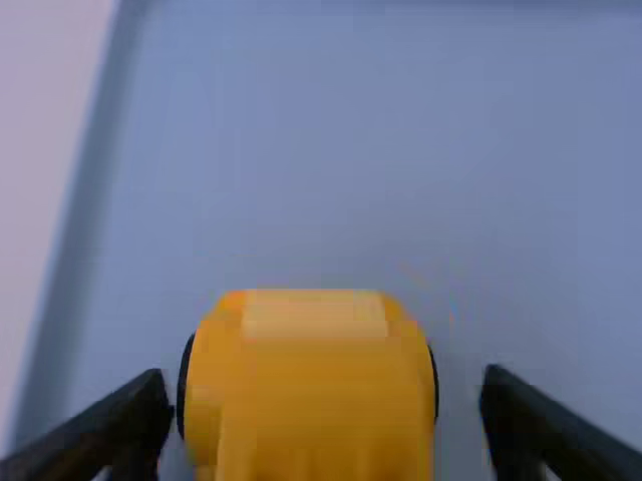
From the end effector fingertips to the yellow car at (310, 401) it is 27mm.
